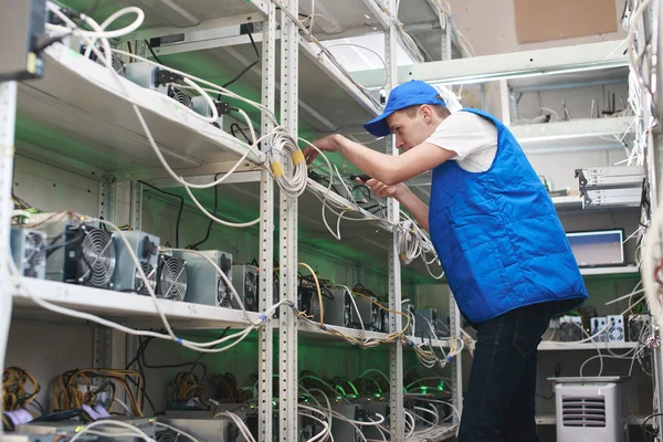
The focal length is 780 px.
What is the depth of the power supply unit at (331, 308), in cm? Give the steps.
Endpoints: (298, 305), (351, 305)
Actual size ≈ 19.2 cm
Apparent size = 351 - 298 = 53 px
Distance from the camera = focal length × actual size / apparent size = 780 × 19.2 / 53 = 282.6 cm
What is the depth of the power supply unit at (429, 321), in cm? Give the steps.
Endpoints: (414, 326), (448, 326)
Actual size ≈ 17.5 cm
Apparent size = 448 - 414 = 34 px
Distance from the camera = focal length × actual size / apparent size = 780 × 17.5 / 34 = 401.5 cm
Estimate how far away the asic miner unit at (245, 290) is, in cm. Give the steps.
Endpoints: (247, 263), (247, 310)
Actual size ≈ 13.0 cm
Apparent size = 310 - 263 = 47 px
Distance from the camera = focal length × actual size / apparent size = 780 × 13.0 / 47 = 215.7 cm
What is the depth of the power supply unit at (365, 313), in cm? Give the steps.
Endpoints: (367, 296), (367, 330)
Actual size ≈ 13.5 cm
Apparent size = 330 - 296 = 34 px
Distance from the camera = focal length × actual size / apparent size = 780 × 13.5 / 34 = 309.7 cm
